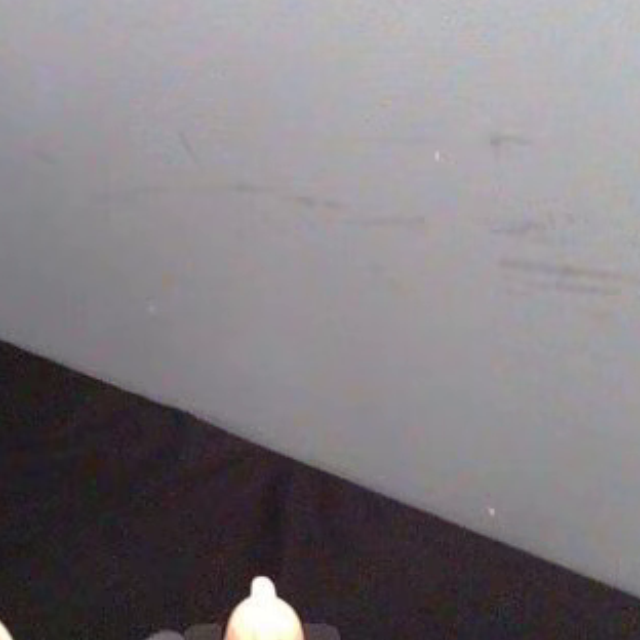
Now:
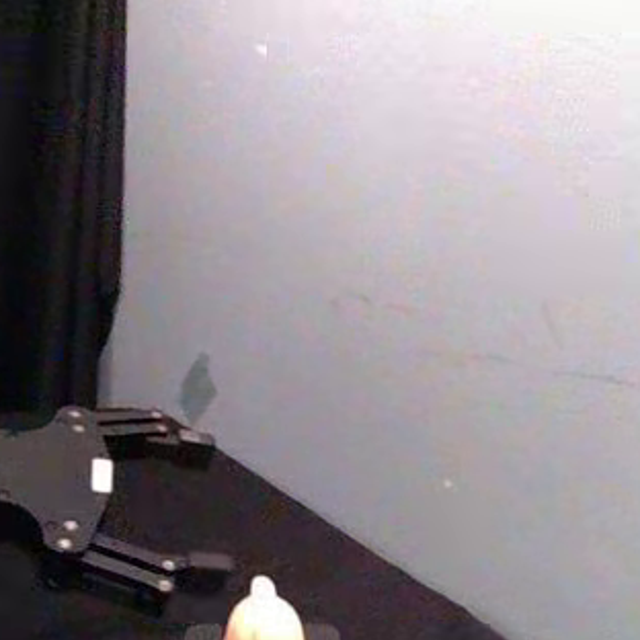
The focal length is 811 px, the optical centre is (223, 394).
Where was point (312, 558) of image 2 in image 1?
[54, 403]
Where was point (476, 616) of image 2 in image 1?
[198, 416]
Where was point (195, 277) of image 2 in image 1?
out of view
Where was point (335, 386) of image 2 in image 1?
[47, 245]
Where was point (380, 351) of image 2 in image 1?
[73, 203]
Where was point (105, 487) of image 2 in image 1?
out of view
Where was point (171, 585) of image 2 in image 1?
out of view
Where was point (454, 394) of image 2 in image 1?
[136, 229]
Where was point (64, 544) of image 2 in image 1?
out of view
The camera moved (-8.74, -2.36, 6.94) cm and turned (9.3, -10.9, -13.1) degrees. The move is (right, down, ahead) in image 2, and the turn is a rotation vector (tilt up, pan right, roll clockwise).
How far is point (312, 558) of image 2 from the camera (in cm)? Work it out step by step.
Match in image 1: (54, 403)
Lens distortion: small
Without the rotation = (54, 403) rotated by (-9.3, 10.9, 13.1) degrees = (196, 513)
Shift in x = 196 - 312 = -116 px
Pixels from centre = 196 - 223 = -27 px
Depth = (focal length × move right - pixels from centre × move ahead) / shift = (811 × (-8.74) - (-27) × 6.94) / (-116) = (-7088.14 - (-187.38)) / (-116) = -6900.76 / (-116) = 59.5 cm
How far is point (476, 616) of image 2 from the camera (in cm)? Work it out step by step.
Match in image 1: (198, 416)
Lens distortion: small
Without the rotation = (198, 416) rotated by (-9.3, 10.9, 13.1) degrees = (333, 561)
Shift in x = 333 - 476 = -143 px
Pixels from centre = 333 - 223 = 110 px
Depth = (focal length × move right - pixels from centre × move ahead) / shift = (811 × (-8.74) - 110 × 6.94) / (-143) = (-7088.14 - 763.4) / (-143) = -7851.54 / (-143) = 54.9 cm
